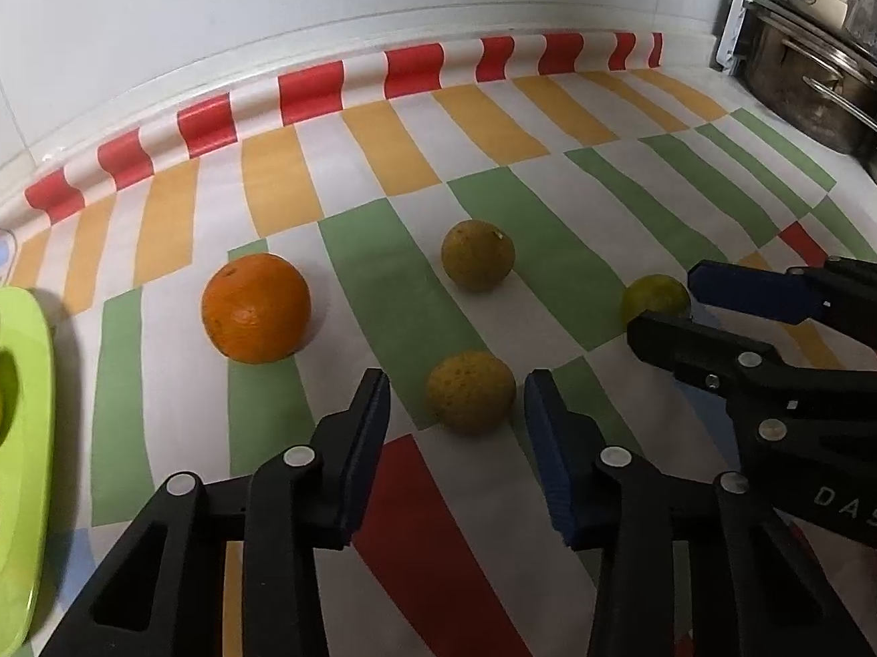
which one closer to camera, the brownish-yellow round fruit at (x=477, y=254) or the worktop at (x=394, y=522)?
Answer:
The worktop.
What width must the gripper clear to close on the brownish-yellow round fruit at (x=477, y=254)?
Answer:
0.029 m.
Estimate depth: the large round orange at (x=257, y=307).
Answer:
0.123 m.
